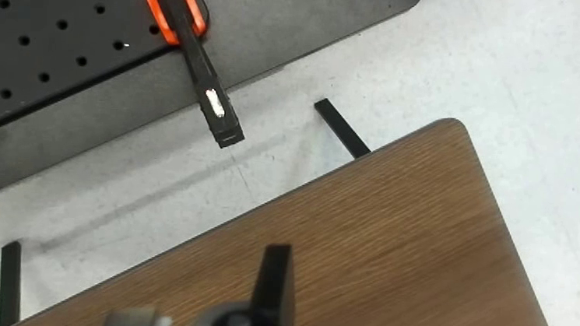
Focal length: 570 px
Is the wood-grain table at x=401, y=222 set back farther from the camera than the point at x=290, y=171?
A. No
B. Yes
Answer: A
